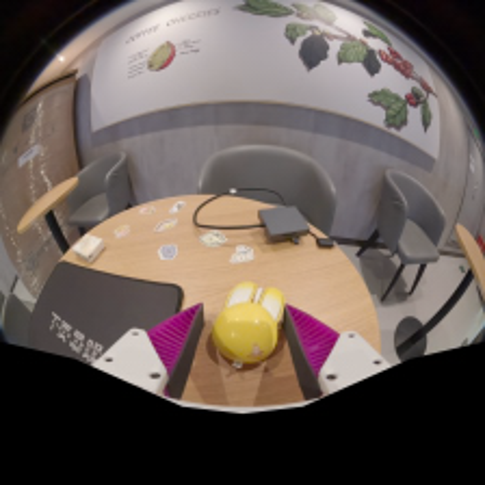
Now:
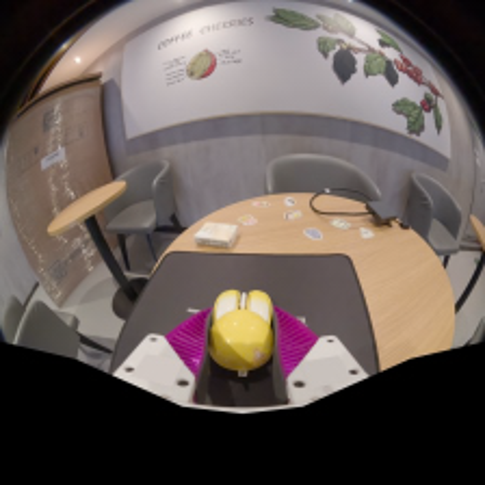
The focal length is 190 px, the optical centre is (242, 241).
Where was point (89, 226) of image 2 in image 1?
[49, 221]
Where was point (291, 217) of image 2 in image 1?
[161, 228]
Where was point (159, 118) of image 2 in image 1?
[119, 110]
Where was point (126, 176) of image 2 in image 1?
[87, 169]
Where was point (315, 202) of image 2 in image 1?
[203, 208]
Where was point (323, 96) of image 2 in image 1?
[285, 83]
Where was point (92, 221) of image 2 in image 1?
[51, 217]
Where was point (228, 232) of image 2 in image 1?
[90, 247]
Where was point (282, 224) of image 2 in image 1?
[147, 237]
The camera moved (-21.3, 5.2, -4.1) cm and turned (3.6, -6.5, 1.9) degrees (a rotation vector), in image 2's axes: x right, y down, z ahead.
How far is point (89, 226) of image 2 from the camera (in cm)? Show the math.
Same point in image 1: (49, 221)
Lens distortion: too large to triangulate
Estimated depth ≈ 78.3 cm
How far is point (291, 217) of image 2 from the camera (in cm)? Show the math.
Same point in image 1: (161, 228)
Lens distortion: too large to triangulate
Estimated depth ≈ 38.4 cm
